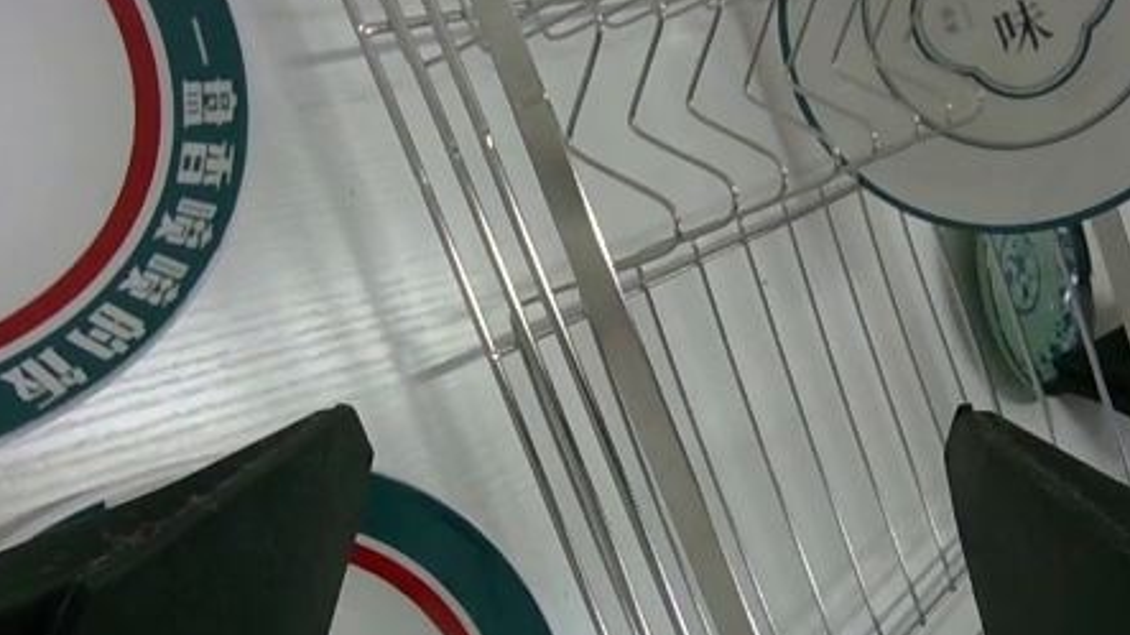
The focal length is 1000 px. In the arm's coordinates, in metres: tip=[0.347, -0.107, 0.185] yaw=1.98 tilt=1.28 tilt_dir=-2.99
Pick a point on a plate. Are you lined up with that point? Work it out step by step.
Plate: pixel (59, 123)
Going straight down, the gripper lands at: (243, 528)
Offset right in the picture ≈ -0.064 m
Offset up in the picture ≈ 0.099 m
Picture right, in the arm's axes = (cos(yaw), sin(yaw)) = (cos(1.98), sin(1.98)) = (-0.398, 0.917)
Picture up, in the arm's axes = (-sin(yaw), cos(yaw)) = (-0.917, -0.398)
Move = offset right × picture right + offset up × picture up = -0.064 × (-0.398, 0.917) + 0.099 × (-0.917, -0.398) = (-0.065, -0.098) m
New position = tip + move = (0.347, -0.107) + (-0.065, -0.098) = (0.282, -0.205) m
Distance to move = √((-0.065)² + (-0.098)²) = 0.118 m
Lined up (within 0.02 m)? 0.118 ≥ 0.02, so no
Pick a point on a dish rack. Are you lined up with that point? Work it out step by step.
Dish rack: pixel (728, 345)
Going straight down, the gripper lands at: (243, 528)
Offset right in the picture ≈ 0.189 m
Offset up in the picture ≈ 0.088 m
Picture right, in the arm's axes = (cos(yaw), sin(yaw)) = (cos(1.98), sin(1.98)) = (-0.398, 0.917)
Picture up, in the arm's axes = (-sin(yaw), cos(yaw)) = (-0.917, -0.398)
Move = offset right × picture right + offset up × picture up = 0.189 × (-0.398, 0.917) + 0.088 × (-0.917, -0.398) = (-0.156, 0.138) m
New position = tip + move = (0.347, -0.107) + (-0.156, 0.138) = (0.191, 0.031) m
Distance to move = √((-0.156)² + 0.138²) = 0.208 m
Lined up (within 0.02 m)? 0.208 ≥ 0.02, so no
